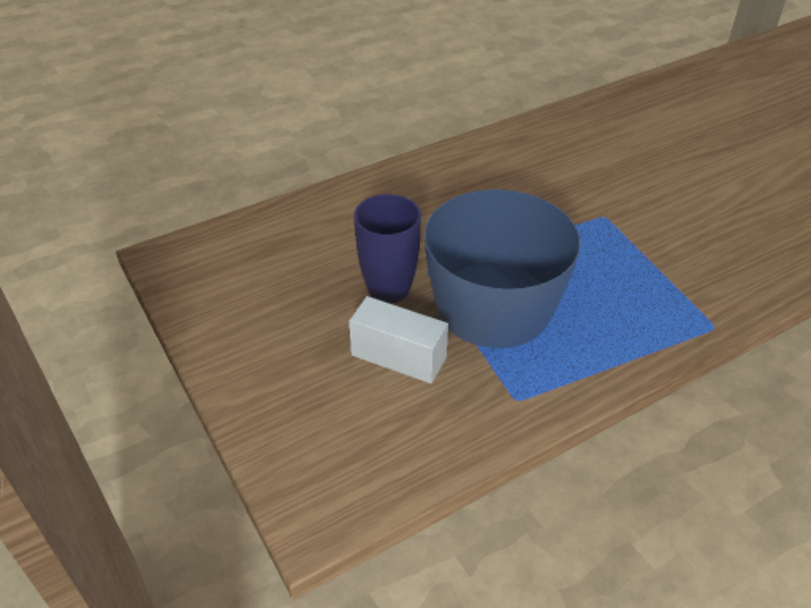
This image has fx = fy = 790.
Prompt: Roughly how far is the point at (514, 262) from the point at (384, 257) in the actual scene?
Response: 19.1 centimetres

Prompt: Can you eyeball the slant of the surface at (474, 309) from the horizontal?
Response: 82 degrees

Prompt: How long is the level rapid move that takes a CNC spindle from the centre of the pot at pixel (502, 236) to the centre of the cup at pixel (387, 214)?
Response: 13.3 centimetres

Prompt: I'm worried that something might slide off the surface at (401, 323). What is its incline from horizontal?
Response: 0 degrees

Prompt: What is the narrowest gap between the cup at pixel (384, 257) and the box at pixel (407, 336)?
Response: 4.0 centimetres

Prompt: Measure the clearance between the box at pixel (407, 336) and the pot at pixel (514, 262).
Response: 2.3 centimetres

